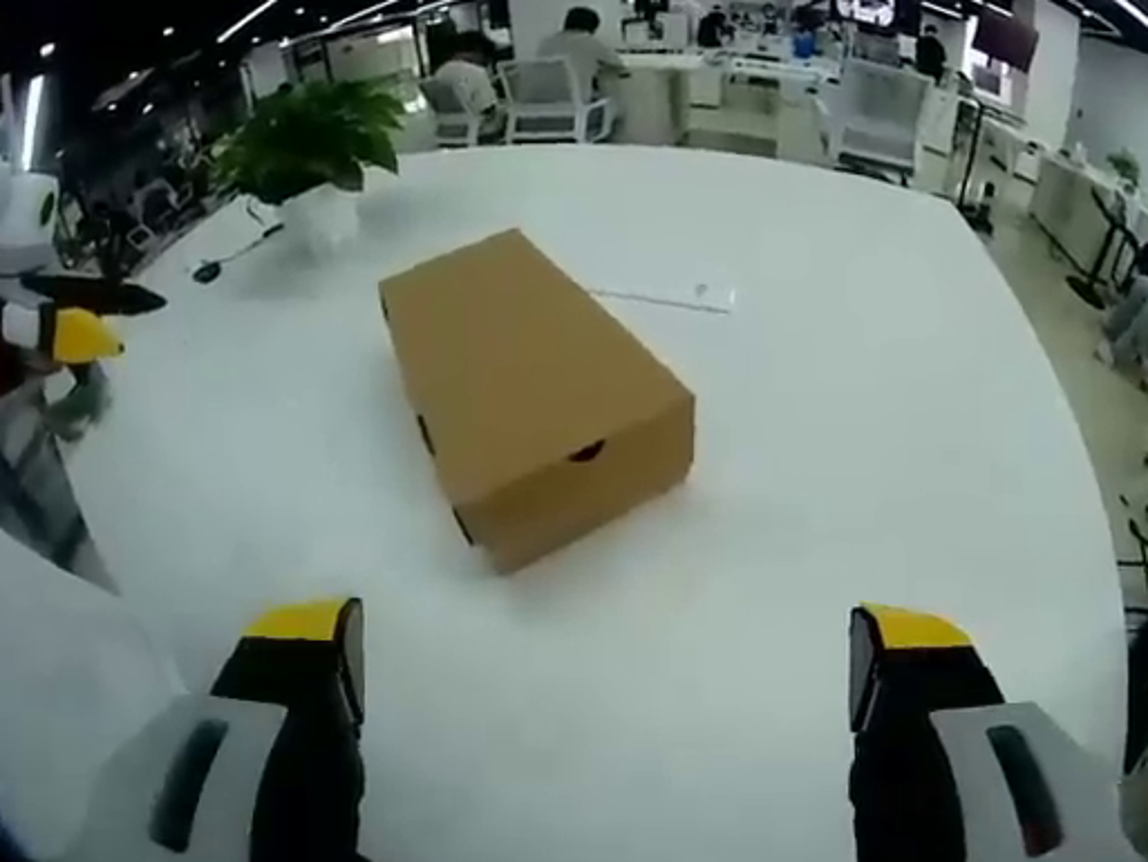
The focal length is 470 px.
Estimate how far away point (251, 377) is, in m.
0.490
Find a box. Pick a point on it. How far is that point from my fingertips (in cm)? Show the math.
Where the fingertips would meet: pixel (627, 588), depth ≈ 12.8 cm
Box: pixel (553, 424), depth ≈ 27.1 cm
Forward = object depth - fingertip depth = 27.1 - 12.8 = 14.3 cm
Right of the fingertips ≈ -3.1 cm
Down from the fingertips ≈ -4.0 cm
Straight-line distance = √(forward² + right² + down²) = √(14.3² + (-3.1)² + (-4.0)²) = 15.2 cm
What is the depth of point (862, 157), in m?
1.769
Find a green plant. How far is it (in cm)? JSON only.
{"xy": [316, 133], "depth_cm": 57.2}
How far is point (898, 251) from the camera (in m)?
0.564
